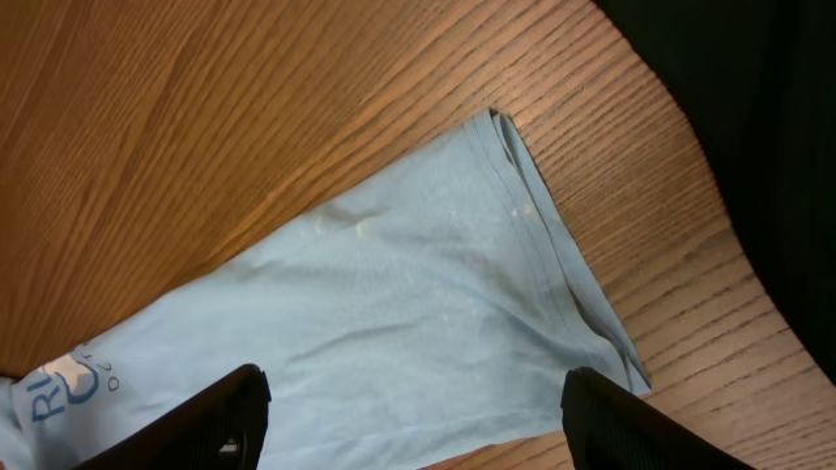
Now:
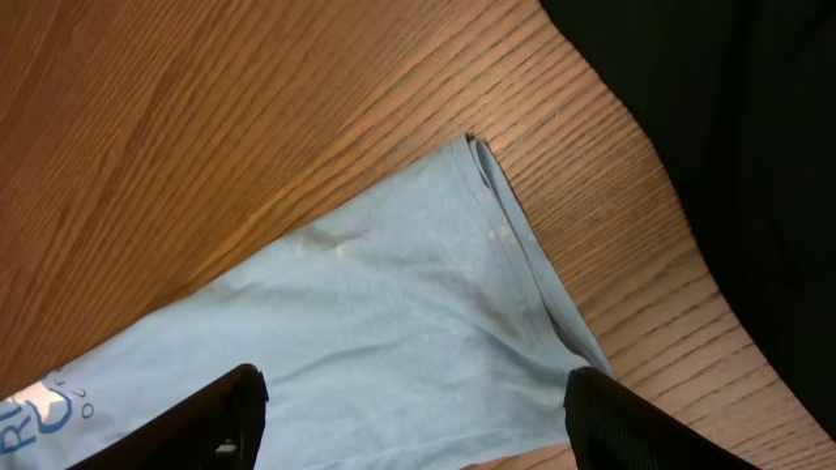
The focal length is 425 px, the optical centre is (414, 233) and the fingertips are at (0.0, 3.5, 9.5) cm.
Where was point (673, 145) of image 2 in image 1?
[709, 119]
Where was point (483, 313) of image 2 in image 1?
[504, 294]
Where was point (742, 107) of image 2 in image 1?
[789, 77]
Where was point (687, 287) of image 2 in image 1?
[719, 269]
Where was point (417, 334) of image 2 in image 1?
[436, 314]
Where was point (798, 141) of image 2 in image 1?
out of view
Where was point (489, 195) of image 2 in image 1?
[512, 171]
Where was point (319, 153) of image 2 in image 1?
[338, 129]
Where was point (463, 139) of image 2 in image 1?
[486, 113]
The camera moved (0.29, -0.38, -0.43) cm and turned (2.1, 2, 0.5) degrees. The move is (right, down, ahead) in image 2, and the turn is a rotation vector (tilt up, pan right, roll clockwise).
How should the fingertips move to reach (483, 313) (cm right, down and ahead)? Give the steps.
Match in image 1: (504, 294)
Lens distortion: small
Corrected for the turn = (504, 294) rotated by (-2.1, -2, -0.5) degrees = (490, 309)
Disparity in x = 490 - 483 = 7 px, too small to triangulate
Depth by eye ≈ 24.4 cm
Right of the camera = (x - centre x) × depth / focal length = (483 - 414) × 24.4 / 425 = 4.0 cm
Down from the camera = (y - centre y) × depth / focal length = (313 - 233) × 24.4 / 425 = 4.6 cm
From the fingertips = (right, down, depth) - fingertips = (4.0, 4.6, 24.4) - (0.0, 3.5, 9.5) = (4.0, 1.1, 14.9) cm
If I closed now, would that point be between the fingertips? no
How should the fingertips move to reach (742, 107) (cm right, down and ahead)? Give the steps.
Match in image 1: (789, 77)
Lens distortion: small, but there's too little parallax to triangulate reliably
Depth by eye ≈ 18.7 cm
Right of the camera ≈ 14.6 cm
Down from the camera ≈ -5.6 cm
From the fingertips = (right, down, depth) - fingertips = (14.6, -5.6, 18.7) - (0.0, 3.5, 9.5) = (14.6, -9.1, 9.2) cm
If I closed now, would that point be between the fingertips? no
